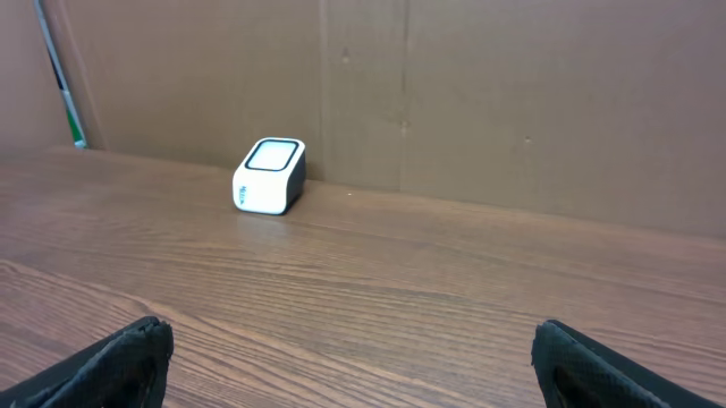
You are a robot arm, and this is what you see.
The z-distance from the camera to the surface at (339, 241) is 50 cm.
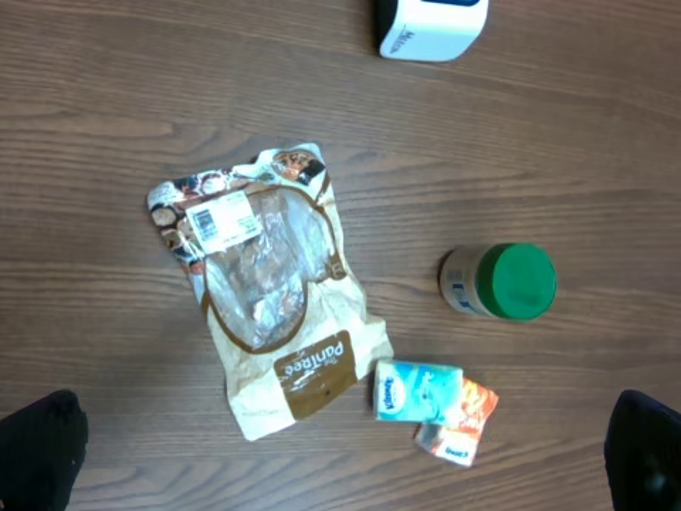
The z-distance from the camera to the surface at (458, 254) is 45 cm.
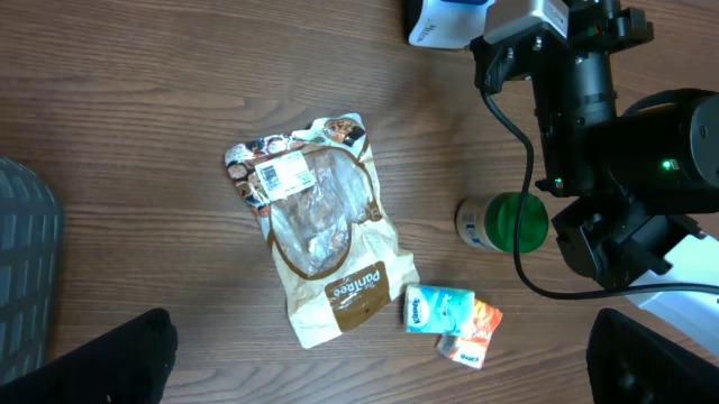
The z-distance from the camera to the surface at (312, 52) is 41 cm.
